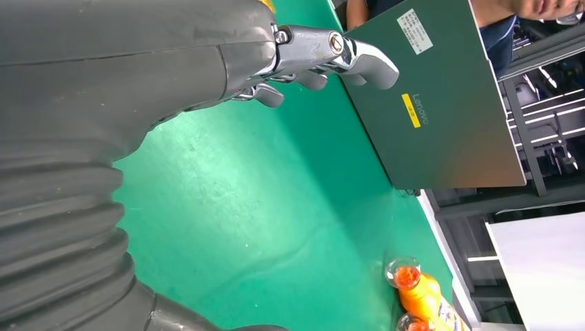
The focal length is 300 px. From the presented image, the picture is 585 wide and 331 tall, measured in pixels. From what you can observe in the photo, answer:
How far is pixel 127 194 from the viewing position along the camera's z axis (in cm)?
20.7

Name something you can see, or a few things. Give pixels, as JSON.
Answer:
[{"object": "laptop", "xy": [441, 103]}]

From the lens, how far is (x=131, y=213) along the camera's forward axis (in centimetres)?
20.5
